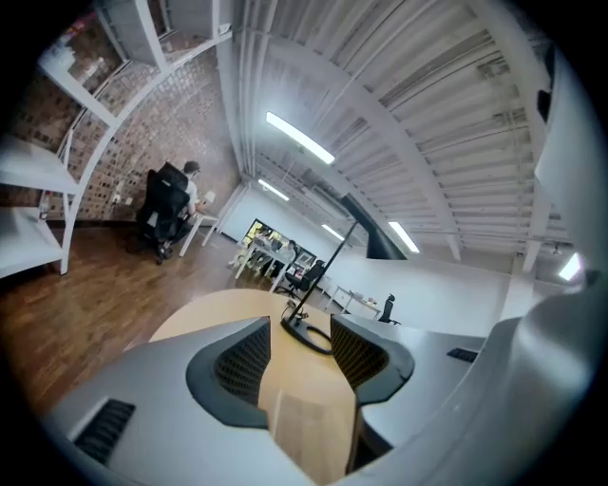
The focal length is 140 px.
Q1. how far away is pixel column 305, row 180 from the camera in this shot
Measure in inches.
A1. 173.8 in

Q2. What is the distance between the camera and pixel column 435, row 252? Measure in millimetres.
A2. 3502 mm

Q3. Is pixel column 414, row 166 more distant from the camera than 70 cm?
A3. yes

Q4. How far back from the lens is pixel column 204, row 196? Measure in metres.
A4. 2.886 m

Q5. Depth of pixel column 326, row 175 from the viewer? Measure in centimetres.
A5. 321.6 cm

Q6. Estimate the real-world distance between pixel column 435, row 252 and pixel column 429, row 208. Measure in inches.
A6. 77.3 in

